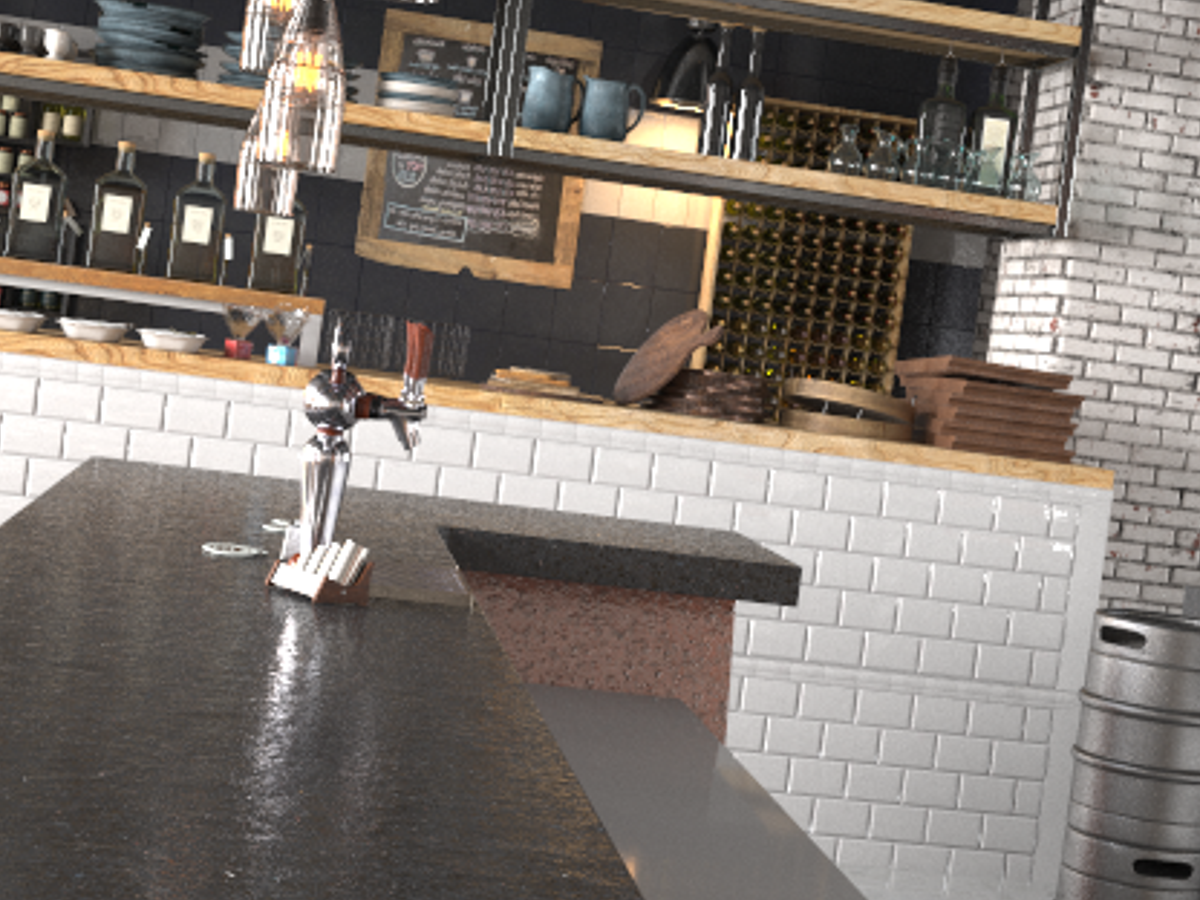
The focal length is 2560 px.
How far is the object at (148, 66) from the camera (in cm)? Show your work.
Endpoints: (98, 57), (198, 69)
True span ≈ 32.2 cm
Span in the image = √((198 − 98)² + (69 − 57)²) = 101 px
Distance = focal length × true span ÷ span in the image = 2560 × 32.2 ÷ 101 = 816.2 cm
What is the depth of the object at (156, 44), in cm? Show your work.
Endpoints: (96, 49), (201, 47)
True span ≈ 33.6 cm
Span in the image = √((201 − 96)² + (49 − 47)²) = 105 px
Distance = focal length × true span ÷ span in the image = 2560 × 33.6 ÷ 105 = 819.2 cm
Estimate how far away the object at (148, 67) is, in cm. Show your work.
Endpoints: (106, 66), (196, 73)
True span ≈ 28.9 cm
Span in the image = √((196 − 106)² + (73 − 66)²) = 90 px
Distance = focal length × true span ÷ span in the image = 2560 × 28.9 ÷ 90 = 822.0 cm
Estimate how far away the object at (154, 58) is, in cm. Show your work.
Endpoints: (96, 50), (199, 65)
True span ≈ 33.7 cm
Span in the image = √((199 − 96)² + (65 − 50)²) = 104 px
Distance = focal length × true span ÷ span in the image = 2560 × 33.7 ÷ 104 = 829.5 cm
